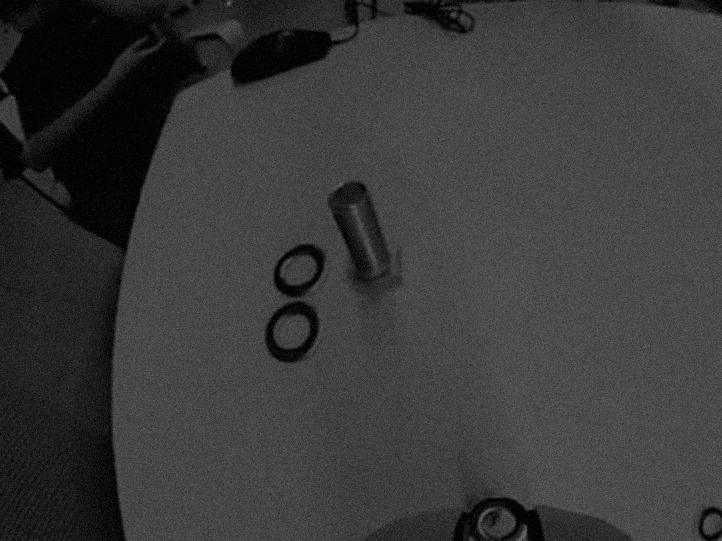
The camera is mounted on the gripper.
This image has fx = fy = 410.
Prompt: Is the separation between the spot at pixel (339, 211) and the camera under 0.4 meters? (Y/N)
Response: Y

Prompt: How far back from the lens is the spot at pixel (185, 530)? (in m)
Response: The depth is 0.192 meters.

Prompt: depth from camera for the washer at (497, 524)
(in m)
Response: Its depth is about 0.105 meters.

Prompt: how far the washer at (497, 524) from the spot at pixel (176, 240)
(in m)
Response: They're about 0.297 meters apart.

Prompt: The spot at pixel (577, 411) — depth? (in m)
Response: It's about 0.170 meters away.

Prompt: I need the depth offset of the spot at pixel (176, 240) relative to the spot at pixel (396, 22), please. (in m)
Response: Estimated -0.112 meters.

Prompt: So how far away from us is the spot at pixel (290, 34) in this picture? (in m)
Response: Its depth is about 0.394 meters.

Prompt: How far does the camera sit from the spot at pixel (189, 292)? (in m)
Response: The camera is 0.274 meters from the spot at pixel (189, 292).

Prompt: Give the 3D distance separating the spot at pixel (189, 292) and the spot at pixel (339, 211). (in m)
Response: Close to 0.149 meters.

